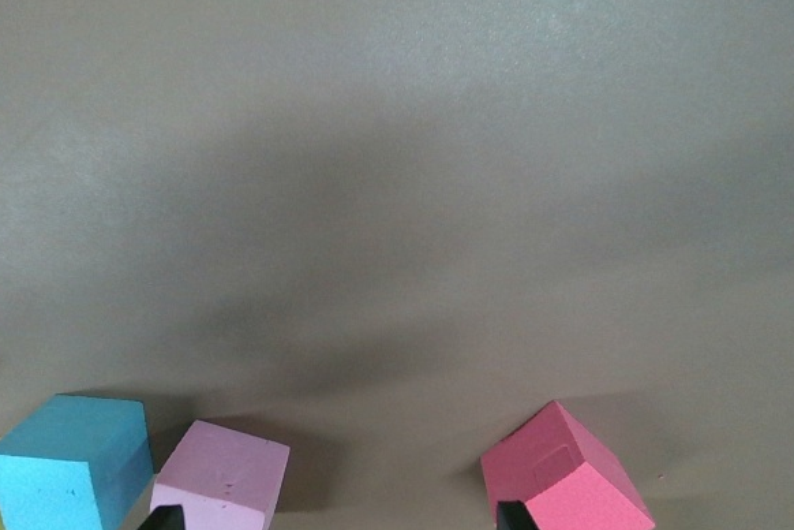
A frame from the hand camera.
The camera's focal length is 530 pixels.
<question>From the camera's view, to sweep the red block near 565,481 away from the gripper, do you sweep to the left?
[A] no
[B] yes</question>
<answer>[A]</answer>
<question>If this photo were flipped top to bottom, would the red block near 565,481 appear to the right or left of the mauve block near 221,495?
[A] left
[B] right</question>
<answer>[B]</answer>
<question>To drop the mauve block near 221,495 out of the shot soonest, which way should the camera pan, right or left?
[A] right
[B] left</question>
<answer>[A]</answer>
